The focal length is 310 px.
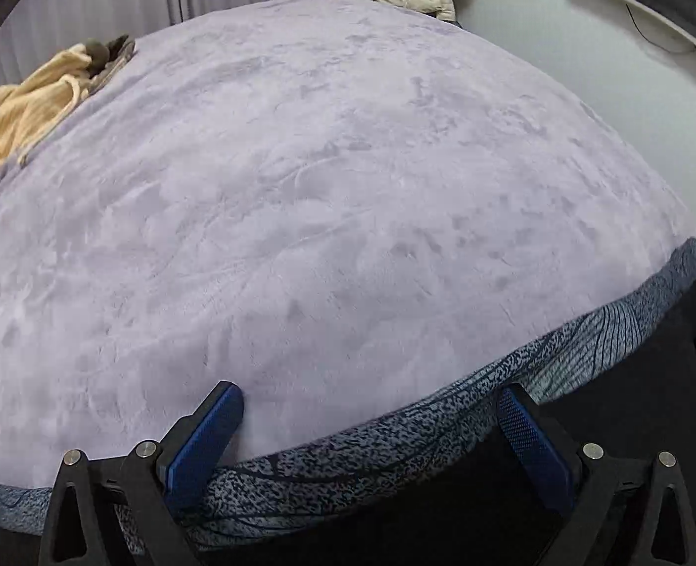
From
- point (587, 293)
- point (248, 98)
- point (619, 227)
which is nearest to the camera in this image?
point (587, 293)

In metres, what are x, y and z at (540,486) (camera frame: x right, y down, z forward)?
(0.052, 0.055, 0.057)

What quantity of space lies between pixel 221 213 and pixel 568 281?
0.623ft

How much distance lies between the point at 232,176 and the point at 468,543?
214 millimetres

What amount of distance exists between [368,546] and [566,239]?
0.18 meters

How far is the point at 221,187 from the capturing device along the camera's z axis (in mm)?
166

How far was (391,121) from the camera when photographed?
19.9 cm

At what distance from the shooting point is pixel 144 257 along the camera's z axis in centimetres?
14.3

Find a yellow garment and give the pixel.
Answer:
(24, 112)

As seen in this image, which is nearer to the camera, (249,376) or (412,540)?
(412,540)

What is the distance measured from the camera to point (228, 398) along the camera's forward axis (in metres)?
0.10

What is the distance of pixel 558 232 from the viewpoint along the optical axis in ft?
0.48

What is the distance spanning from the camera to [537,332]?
11.8 cm

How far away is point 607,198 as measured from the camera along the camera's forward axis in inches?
6.67

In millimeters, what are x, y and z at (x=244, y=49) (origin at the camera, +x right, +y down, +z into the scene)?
(-160, -349, 339)

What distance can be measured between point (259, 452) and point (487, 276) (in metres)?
0.12

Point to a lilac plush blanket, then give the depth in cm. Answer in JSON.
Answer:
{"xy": [316, 181], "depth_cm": 16.5}

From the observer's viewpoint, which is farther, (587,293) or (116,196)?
(116,196)

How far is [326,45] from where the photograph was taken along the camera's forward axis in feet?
1.07
